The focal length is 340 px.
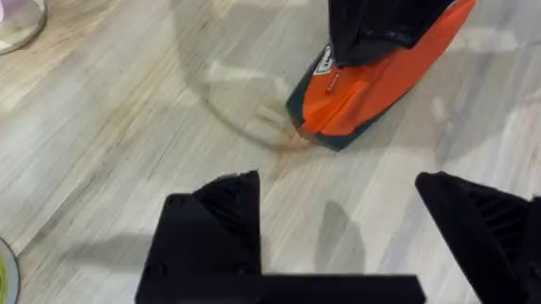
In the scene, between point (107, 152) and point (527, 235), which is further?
point (107, 152)

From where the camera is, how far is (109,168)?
1.007ft

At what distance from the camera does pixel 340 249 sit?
1.081 feet

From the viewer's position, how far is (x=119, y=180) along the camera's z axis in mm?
306

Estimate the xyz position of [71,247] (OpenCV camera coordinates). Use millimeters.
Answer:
(-167, 80, 283)

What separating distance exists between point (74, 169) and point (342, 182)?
253mm

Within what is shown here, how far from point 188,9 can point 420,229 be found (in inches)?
13.19

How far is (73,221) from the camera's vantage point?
28.8 cm

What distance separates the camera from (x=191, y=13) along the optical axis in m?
0.37

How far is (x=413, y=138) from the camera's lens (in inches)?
15.04

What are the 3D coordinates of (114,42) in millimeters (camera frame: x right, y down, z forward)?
(-157, -110, 342)

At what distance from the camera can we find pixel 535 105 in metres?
0.43

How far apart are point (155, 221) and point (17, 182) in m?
0.12

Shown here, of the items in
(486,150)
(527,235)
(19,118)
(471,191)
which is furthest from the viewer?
(486,150)

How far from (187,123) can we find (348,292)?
0.889 feet

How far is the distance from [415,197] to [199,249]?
1.005 feet

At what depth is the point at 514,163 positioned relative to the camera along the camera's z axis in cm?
40.1

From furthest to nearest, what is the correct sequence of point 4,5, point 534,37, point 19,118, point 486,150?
point 534,37
point 486,150
point 19,118
point 4,5

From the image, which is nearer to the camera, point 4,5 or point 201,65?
point 4,5

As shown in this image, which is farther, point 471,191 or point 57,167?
point 57,167

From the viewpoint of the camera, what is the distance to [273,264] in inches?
12.31

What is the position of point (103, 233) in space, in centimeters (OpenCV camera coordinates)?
(-14.4, 7.0, 29.0)

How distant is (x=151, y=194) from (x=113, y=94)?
0.344ft
